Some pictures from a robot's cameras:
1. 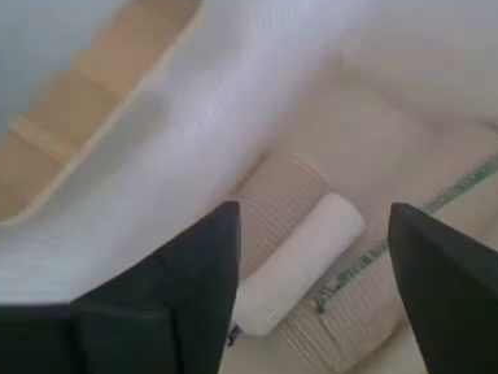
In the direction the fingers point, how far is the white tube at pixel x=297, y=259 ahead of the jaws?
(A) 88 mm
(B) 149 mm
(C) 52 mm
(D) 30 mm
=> (A) 88 mm
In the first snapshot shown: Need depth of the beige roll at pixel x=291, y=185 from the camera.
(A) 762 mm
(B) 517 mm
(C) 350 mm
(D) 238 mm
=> (D) 238 mm
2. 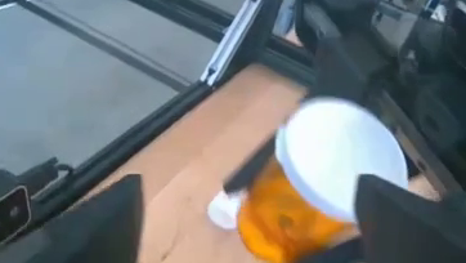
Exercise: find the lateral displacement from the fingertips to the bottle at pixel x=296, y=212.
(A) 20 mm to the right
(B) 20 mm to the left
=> (A) 20 mm to the right
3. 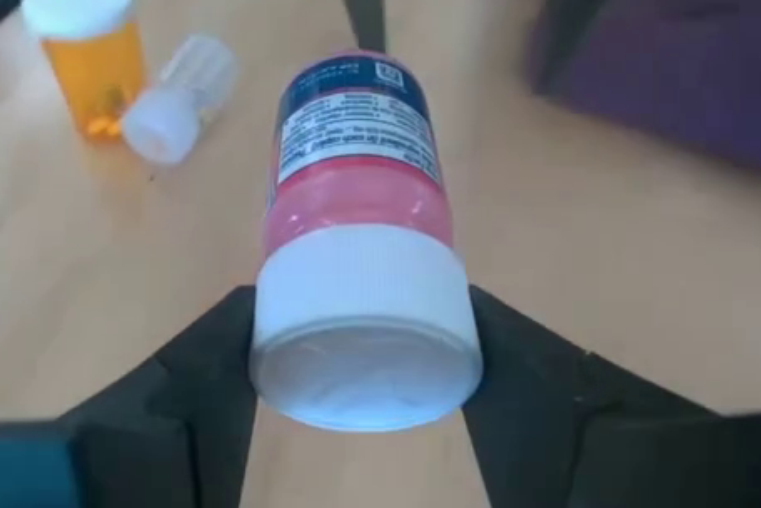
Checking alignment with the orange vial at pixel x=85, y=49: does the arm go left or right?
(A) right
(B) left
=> (B) left
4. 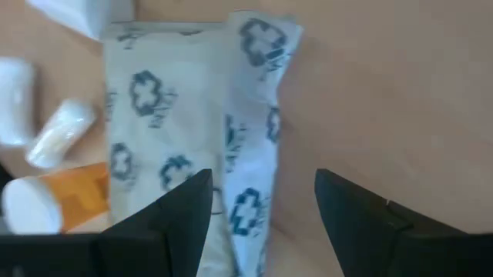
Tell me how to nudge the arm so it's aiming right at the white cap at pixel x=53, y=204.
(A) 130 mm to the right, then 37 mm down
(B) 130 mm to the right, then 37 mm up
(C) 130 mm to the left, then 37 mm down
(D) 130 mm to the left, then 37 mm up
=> (C) 130 mm to the left, then 37 mm down
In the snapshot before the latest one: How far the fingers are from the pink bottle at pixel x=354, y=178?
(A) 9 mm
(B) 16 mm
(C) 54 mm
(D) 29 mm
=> (D) 29 mm
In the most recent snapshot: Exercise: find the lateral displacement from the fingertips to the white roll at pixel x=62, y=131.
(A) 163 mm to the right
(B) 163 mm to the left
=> (B) 163 mm to the left
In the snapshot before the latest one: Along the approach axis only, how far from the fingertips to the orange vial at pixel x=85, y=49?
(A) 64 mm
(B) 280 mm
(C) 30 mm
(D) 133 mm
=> (D) 133 mm
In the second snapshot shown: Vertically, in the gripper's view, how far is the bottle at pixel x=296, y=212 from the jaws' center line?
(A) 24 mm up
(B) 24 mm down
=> (B) 24 mm down
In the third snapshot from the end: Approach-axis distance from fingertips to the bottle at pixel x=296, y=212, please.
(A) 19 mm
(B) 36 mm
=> (B) 36 mm
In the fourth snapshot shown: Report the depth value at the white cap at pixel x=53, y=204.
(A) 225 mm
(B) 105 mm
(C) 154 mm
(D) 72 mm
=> (C) 154 mm
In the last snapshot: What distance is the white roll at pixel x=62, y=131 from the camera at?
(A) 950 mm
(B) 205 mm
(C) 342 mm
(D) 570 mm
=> (B) 205 mm
